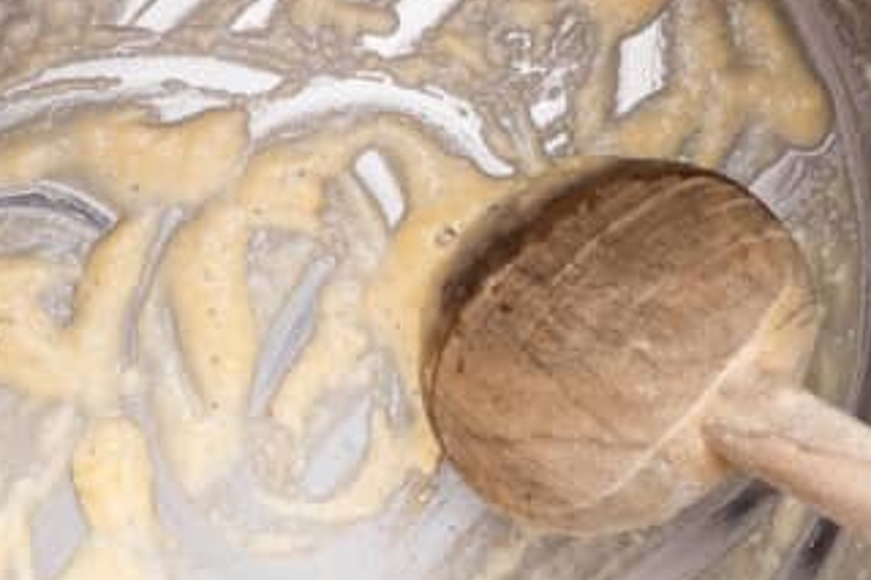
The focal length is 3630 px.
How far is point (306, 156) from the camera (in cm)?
57.0
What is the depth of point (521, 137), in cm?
57.1
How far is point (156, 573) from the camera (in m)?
0.564
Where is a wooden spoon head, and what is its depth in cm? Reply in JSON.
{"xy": [611, 344], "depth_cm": 51.7}
